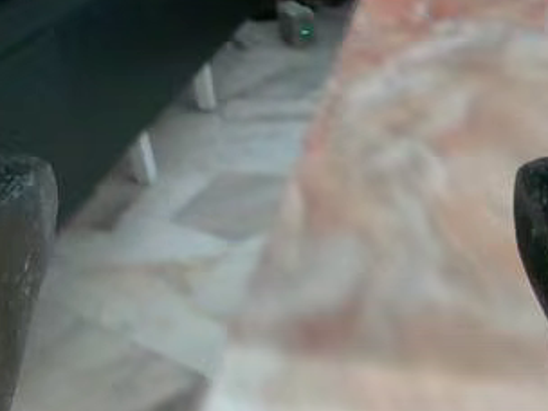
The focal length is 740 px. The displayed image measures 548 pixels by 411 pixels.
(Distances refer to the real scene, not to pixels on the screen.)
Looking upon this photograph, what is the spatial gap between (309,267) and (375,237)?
3.2 cm

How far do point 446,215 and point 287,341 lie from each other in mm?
93

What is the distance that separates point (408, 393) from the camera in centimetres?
23.9

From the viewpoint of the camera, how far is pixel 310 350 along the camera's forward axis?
0.26m

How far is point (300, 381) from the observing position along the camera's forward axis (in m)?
0.25

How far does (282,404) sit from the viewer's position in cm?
24.1

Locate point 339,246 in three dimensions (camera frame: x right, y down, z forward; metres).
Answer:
(0.027, 0.016, 0.304)

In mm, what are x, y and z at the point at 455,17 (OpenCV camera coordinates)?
(123, -128, 493)

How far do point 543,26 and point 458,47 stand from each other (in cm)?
5.8

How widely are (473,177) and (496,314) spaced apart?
8.8 cm

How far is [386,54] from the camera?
0.46 m

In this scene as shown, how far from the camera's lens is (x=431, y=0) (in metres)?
0.53

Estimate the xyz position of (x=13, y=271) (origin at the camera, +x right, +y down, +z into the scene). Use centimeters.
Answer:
(-3.0, 0.7, 8.3)

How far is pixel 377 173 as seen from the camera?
345 millimetres

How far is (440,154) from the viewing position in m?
0.35

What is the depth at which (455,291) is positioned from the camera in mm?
274
